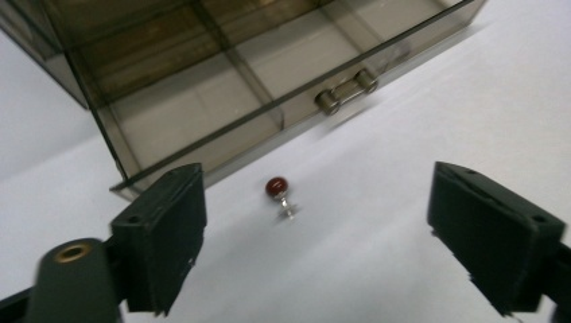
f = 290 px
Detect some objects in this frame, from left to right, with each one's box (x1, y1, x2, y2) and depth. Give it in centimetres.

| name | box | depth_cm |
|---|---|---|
| transparent grey plastic box | [0, 0, 486, 199] | 16.8 |
| red bead earring | [265, 176, 296, 218] | 13.6 |

